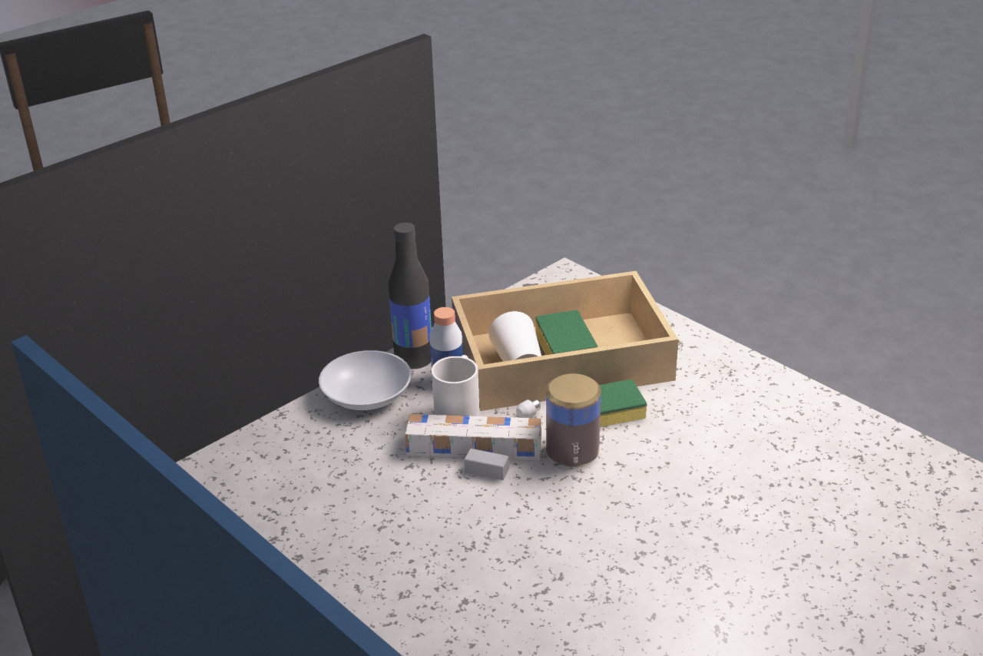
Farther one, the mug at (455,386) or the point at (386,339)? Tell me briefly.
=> The point at (386,339).
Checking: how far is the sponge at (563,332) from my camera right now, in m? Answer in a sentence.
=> It's 1.94 metres away.
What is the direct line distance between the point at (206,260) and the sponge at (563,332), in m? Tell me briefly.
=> Looks like 0.62 metres.
